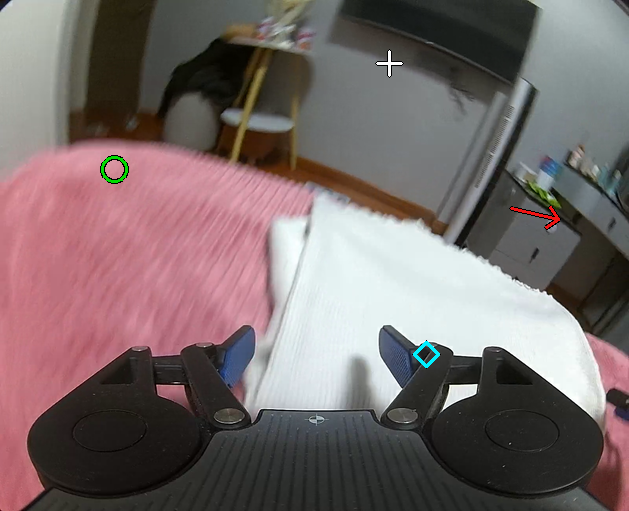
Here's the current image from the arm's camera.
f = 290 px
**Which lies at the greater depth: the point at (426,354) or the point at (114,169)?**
the point at (114,169)

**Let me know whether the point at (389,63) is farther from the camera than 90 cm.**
yes

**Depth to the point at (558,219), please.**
95.3 cm

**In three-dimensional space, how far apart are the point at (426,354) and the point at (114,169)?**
38.8 cm

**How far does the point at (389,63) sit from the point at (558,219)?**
113.1 cm

